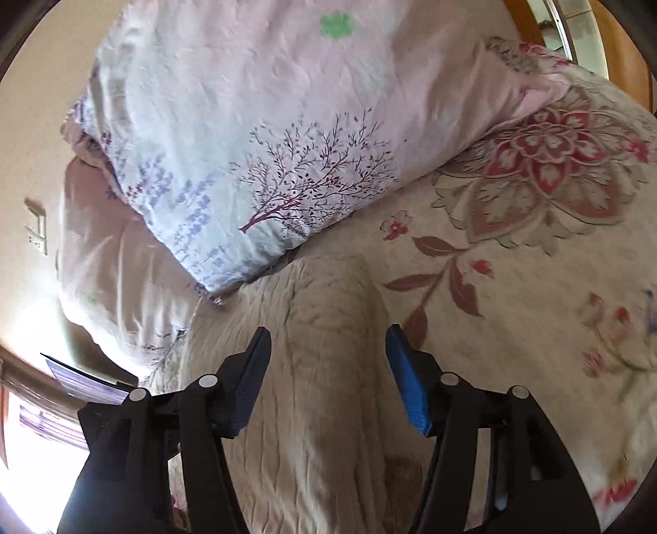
What is the Euclidean distance between the spot at x=314, y=177 and the tree-print pillow at x=255, y=136? No need to be exact. Tell me briefly.
Answer: approx 5 cm
Guess how far the spot at x=453, y=251 is from the lens. No need to be exact. Answer in a sentence.
Answer: It's 14 cm away.
Is it the spot at x=205, y=212 or the spot at x=513, y=224 that's farther from the camera? Answer in a sentence.
Answer: I think the spot at x=205, y=212.
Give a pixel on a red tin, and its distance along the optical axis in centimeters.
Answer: I'd need a view that shows the red tin, and this one doesn't.
